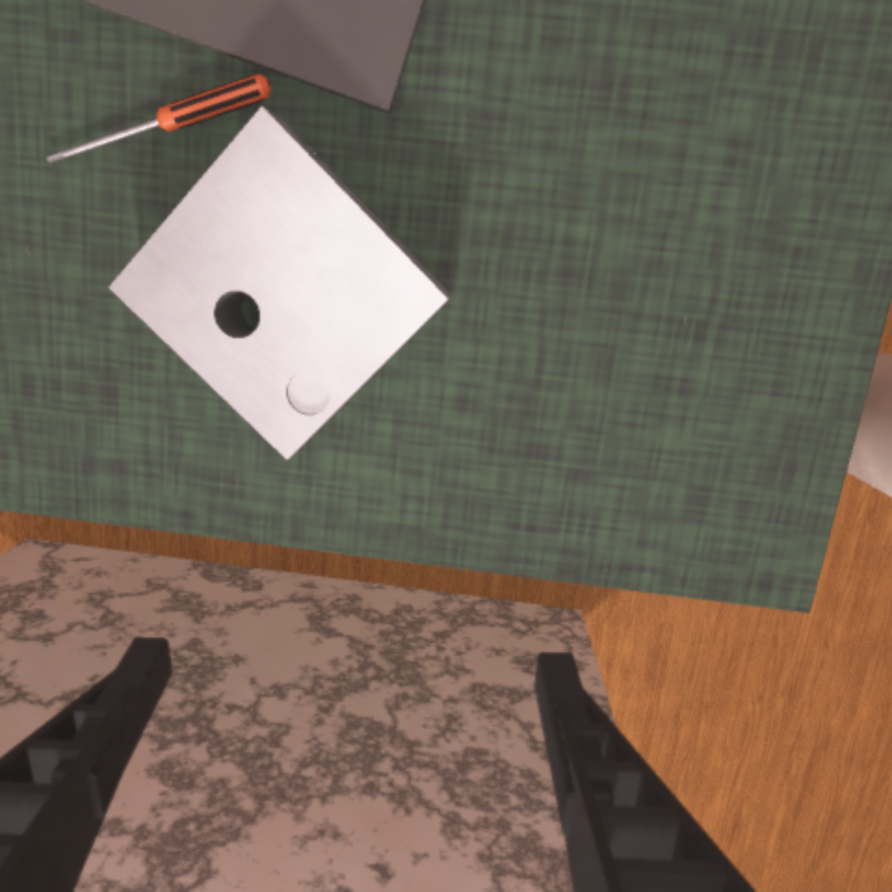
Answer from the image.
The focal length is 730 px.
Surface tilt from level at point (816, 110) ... 0°
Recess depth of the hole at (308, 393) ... 4 mm
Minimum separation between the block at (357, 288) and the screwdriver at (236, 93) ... 14 mm
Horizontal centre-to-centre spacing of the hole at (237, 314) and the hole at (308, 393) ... 56 mm
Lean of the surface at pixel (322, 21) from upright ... 90°
